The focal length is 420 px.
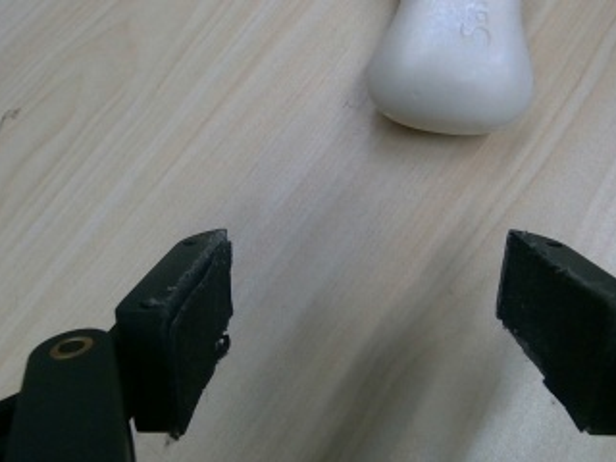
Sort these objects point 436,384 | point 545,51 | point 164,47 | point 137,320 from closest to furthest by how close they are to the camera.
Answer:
point 137,320 < point 436,384 < point 545,51 < point 164,47

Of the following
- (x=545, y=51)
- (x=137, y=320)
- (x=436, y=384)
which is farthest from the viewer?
(x=545, y=51)

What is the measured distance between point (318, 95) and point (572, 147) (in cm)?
9.1

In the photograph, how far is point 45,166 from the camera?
0.548 ft

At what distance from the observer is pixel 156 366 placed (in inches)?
2.71

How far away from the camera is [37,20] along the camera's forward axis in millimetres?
188

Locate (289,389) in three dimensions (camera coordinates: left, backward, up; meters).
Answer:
(0.006, -0.131, -0.050)

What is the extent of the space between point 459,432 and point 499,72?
0.349 ft

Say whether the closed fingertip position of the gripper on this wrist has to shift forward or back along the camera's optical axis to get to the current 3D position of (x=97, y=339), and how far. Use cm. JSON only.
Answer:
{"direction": "back", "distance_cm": 4.4}

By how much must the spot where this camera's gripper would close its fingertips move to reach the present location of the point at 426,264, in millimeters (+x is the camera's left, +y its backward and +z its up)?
(-23, -23, -5)

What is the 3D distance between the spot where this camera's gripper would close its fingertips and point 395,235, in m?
0.03

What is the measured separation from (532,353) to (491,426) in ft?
0.16

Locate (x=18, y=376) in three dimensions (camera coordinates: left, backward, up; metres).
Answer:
(0.099, -0.146, -0.050)

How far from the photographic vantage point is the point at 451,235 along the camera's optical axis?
13.6cm

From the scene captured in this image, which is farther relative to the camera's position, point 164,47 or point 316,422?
point 164,47

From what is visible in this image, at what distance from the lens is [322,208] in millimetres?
145

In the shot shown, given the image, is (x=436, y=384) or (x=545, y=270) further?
(x=436, y=384)

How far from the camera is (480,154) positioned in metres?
0.14

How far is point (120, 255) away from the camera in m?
0.15

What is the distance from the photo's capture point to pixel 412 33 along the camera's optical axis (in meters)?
0.12

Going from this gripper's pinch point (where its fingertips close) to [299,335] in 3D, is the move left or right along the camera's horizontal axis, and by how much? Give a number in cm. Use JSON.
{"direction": "left", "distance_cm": 1.9}

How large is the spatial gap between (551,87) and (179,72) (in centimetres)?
14.1

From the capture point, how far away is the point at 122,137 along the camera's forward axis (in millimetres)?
165

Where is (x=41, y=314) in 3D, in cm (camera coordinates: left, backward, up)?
(9.4, -15.1, -3.0)

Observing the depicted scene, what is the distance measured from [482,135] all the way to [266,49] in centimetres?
9.0

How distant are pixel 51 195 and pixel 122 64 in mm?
60

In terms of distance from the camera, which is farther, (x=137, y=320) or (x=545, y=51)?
(x=545, y=51)
